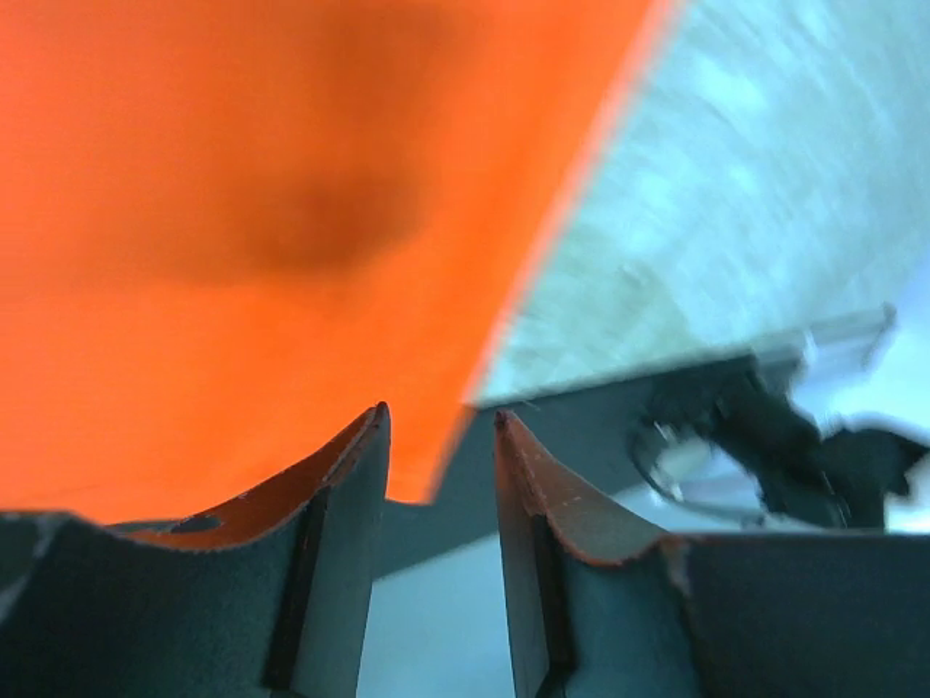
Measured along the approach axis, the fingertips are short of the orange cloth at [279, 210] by 76 millimeters.
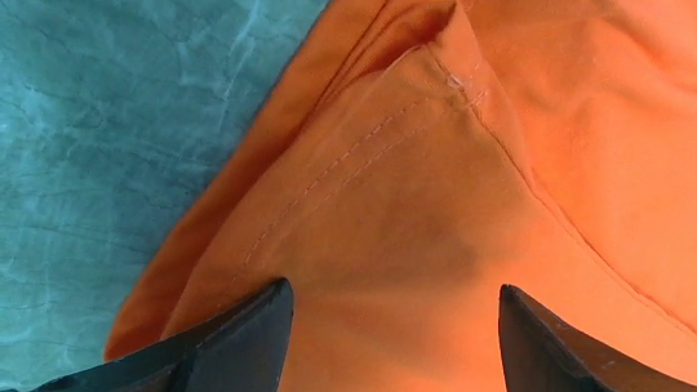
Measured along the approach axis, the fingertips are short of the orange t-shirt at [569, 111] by 53 millimeters.
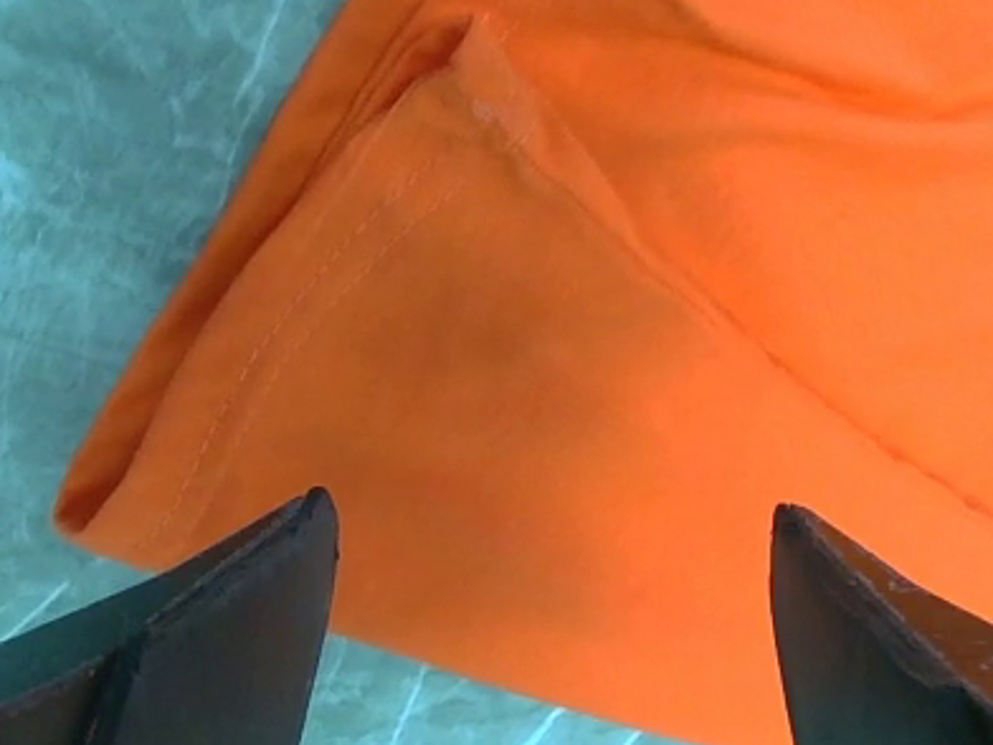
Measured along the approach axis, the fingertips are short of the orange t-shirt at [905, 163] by 125 millimeters.
